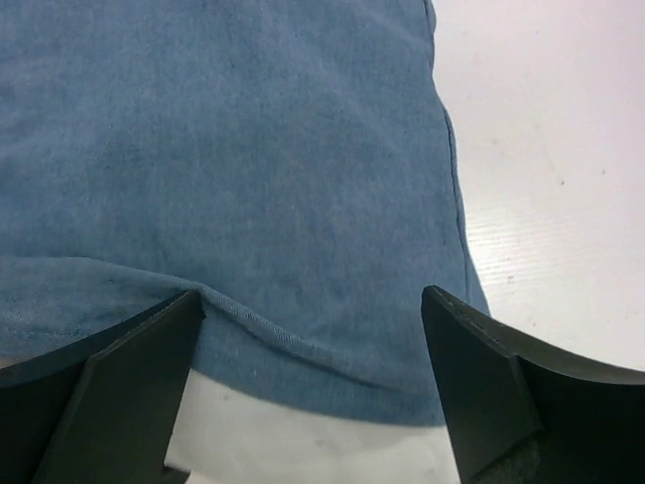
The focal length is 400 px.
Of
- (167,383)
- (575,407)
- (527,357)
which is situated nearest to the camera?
(575,407)

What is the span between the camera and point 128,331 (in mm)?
102

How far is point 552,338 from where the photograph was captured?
27.8 centimetres

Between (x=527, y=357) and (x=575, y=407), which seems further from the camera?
(x=527, y=357)

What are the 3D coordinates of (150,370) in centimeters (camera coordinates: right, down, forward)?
(-4.6, 3.4, 10.7)

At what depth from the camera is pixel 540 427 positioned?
0.07 m

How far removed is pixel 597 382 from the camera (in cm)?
6.0

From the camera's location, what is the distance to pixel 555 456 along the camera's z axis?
0.07 meters

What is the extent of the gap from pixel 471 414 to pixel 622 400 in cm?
5.7

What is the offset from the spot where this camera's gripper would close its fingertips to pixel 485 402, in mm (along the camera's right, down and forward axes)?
(42, 17, -57)

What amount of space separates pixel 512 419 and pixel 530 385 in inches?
0.44

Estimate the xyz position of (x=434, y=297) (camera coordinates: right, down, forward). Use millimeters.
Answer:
(37, 18, 134)

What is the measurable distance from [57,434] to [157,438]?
45 millimetres

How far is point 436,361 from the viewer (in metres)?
0.13

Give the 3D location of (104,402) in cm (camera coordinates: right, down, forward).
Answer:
(-4.6, 3.3, 8.5)

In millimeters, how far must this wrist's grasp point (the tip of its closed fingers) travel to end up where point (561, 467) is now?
96

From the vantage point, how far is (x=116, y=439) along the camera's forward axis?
0.09 m

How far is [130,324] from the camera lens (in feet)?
0.35

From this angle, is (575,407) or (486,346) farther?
(486,346)

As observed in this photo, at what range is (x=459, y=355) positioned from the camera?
0.11 meters

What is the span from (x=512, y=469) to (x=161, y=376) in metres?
0.09

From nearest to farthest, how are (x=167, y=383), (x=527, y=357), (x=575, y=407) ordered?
(x=575, y=407), (x=527, y=357), (x=167, y=383)

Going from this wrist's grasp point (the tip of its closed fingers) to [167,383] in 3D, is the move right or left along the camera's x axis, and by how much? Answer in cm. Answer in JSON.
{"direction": "left", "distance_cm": 4.1}

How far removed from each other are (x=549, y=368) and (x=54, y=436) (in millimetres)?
89

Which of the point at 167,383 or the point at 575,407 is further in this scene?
the point at 167,383
